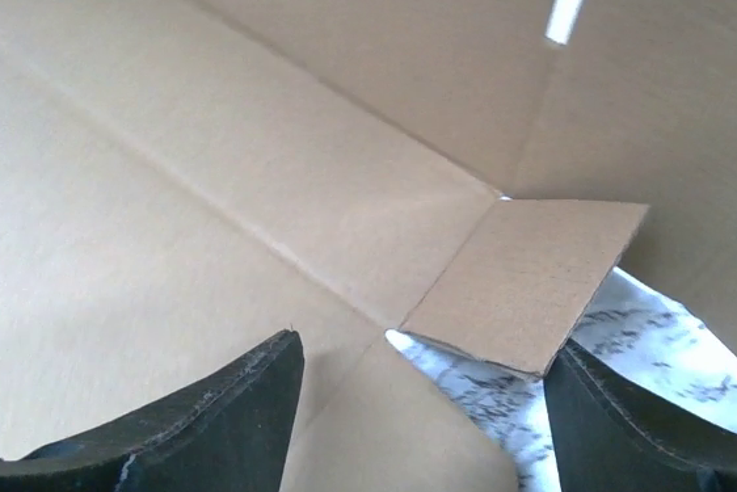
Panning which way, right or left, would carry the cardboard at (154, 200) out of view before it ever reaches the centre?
Right.
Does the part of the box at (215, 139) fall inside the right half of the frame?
No.
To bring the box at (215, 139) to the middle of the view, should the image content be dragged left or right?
Right.
